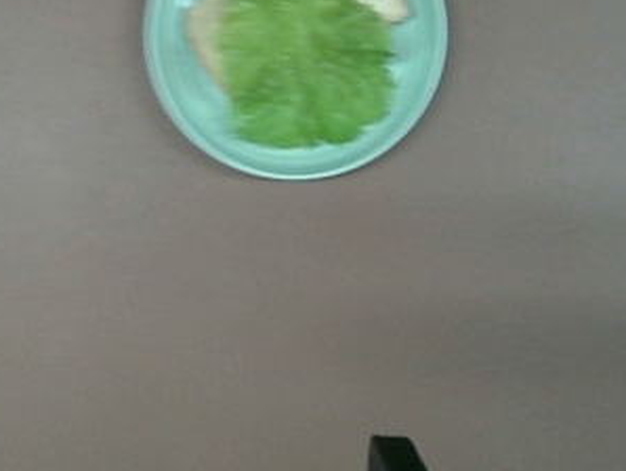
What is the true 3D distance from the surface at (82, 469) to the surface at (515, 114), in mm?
394

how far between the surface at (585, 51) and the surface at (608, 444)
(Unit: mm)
270

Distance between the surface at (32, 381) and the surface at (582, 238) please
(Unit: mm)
398

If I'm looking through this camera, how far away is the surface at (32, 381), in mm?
572

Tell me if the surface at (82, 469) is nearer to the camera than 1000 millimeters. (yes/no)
yes

